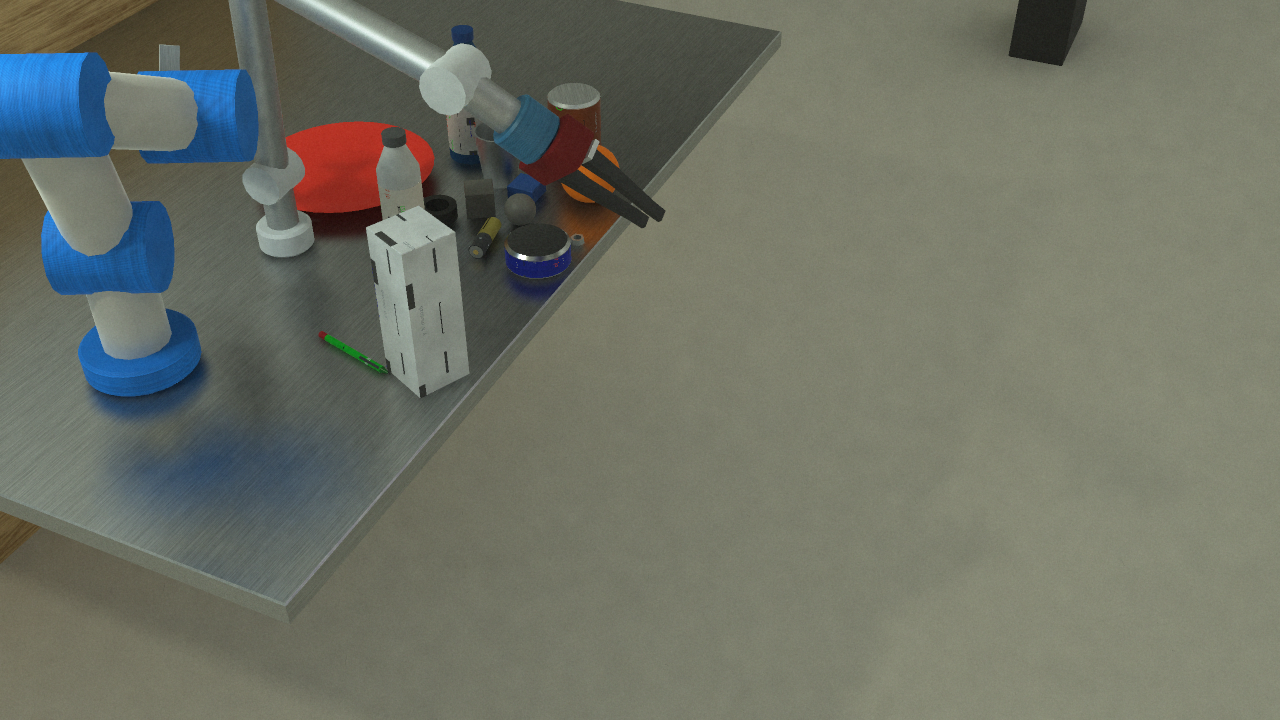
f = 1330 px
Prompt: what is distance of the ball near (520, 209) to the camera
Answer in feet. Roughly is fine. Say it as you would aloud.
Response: Six feet

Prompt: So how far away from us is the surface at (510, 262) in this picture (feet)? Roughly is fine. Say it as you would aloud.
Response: Six feet

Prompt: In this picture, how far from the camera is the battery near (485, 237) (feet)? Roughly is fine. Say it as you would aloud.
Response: Six feet

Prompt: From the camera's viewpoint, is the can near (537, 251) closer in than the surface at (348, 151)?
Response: Yes

